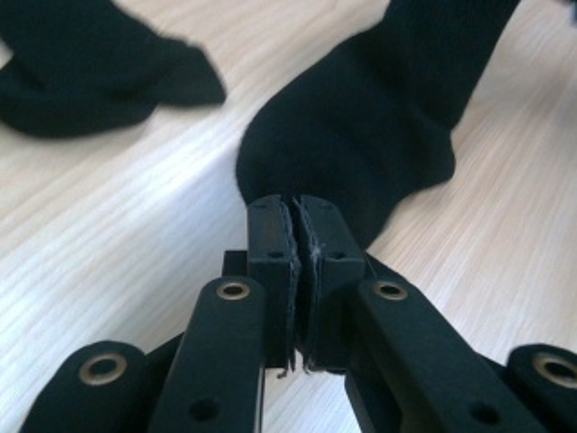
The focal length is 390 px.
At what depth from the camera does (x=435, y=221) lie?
215mm

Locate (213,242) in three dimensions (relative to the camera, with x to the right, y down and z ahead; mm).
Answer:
(-34, 12, 175)

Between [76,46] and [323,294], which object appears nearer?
[323,294]

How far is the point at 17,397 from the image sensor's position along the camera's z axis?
0.125 meters

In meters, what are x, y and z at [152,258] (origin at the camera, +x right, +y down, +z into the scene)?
(-0.058, 0.018, 0.163)

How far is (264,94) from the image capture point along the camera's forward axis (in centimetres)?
23.6

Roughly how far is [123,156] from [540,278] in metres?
0.220

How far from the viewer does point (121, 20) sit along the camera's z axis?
222mm

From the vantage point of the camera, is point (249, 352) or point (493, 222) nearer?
point (249, 352)

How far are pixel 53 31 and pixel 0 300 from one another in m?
0.153

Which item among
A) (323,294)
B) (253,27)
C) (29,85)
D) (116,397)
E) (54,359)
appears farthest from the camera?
(253,27)

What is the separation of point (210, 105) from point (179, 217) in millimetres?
75

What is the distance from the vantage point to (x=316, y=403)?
15.0 cm

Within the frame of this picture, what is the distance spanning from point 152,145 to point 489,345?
0.608 ft

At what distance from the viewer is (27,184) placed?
6.54 inches

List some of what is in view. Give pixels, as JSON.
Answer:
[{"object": "sock", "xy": [375, 118]}]

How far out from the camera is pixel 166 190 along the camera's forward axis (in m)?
0.183

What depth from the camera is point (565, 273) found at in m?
0.218
